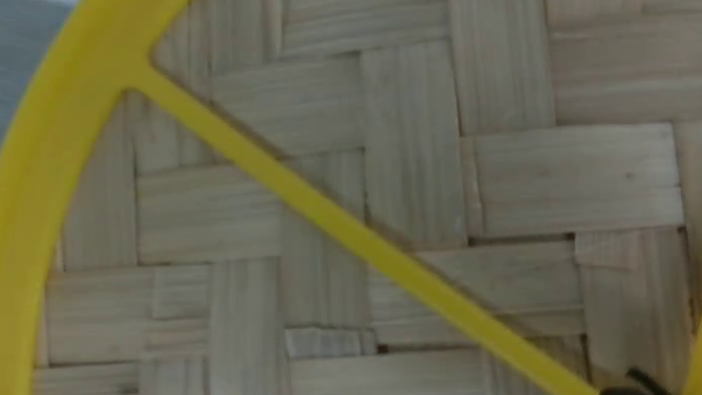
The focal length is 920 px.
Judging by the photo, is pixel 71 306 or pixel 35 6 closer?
pixel 71 306

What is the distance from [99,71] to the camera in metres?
0.143

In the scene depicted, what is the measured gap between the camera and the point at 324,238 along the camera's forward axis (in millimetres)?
137

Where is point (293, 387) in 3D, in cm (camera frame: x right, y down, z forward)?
(-0.9, 2.8, 13.6)

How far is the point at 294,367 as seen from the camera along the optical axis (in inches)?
5.34

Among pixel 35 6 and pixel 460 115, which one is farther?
pixel 35 6

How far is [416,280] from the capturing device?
0.435 feet

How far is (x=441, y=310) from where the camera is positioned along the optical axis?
0.431 ft

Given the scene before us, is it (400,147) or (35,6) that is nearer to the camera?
(400,147)

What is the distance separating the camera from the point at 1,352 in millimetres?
142

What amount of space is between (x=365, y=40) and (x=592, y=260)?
4.7cm

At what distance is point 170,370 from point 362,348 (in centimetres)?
3.0

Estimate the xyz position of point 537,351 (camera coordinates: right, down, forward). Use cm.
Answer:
(2.6, 2.2, 12.9)

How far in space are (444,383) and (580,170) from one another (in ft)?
0.120

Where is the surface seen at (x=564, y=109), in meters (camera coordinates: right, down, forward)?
(0.031, -0.013, 0.134)

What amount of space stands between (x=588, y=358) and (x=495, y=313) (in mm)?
15

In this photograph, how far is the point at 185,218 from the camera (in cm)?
14.2

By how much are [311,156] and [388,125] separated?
1.3 cm

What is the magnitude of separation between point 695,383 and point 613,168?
0.032m

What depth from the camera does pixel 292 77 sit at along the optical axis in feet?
0.464

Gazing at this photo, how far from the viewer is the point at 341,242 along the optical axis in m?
0.136
